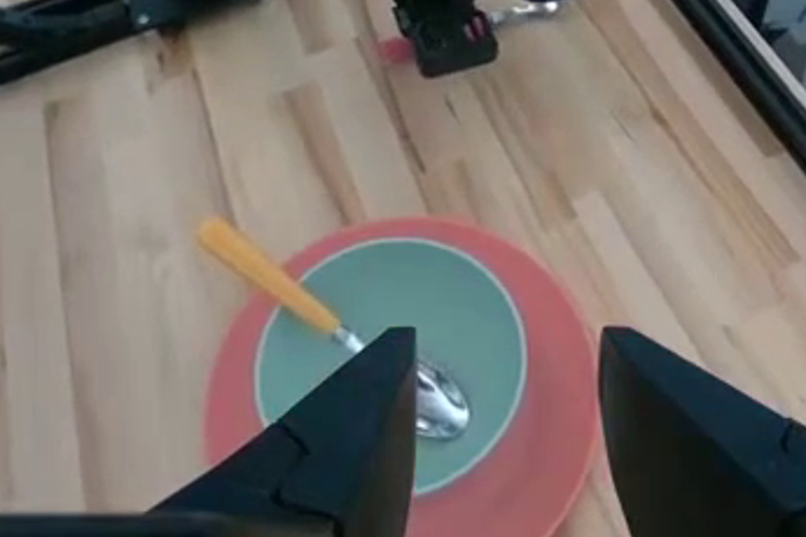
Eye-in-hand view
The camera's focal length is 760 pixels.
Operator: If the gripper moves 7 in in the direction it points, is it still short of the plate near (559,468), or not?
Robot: yep
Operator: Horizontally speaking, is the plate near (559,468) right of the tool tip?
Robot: yep
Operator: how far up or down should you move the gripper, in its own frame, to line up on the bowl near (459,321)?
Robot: 6.4 in down
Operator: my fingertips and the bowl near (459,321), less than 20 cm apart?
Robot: nope
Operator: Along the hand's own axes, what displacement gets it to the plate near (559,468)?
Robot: 2.2 in right, then 9.1 in down, then 10.5 in forward
